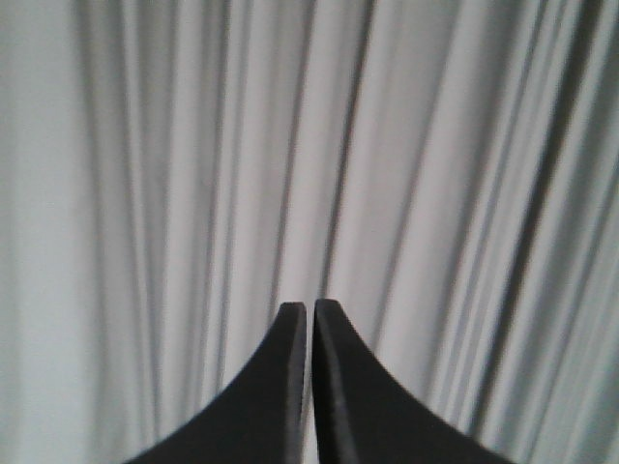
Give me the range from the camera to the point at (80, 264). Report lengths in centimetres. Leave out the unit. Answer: 90.1
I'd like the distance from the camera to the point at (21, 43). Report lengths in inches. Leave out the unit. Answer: 31.6
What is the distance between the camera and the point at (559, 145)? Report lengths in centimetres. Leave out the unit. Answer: 94.6
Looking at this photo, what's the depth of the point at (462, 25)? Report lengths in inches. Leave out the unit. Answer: 33.8
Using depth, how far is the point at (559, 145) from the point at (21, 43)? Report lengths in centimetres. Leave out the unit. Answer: 98.7
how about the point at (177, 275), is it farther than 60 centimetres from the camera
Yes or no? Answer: yes
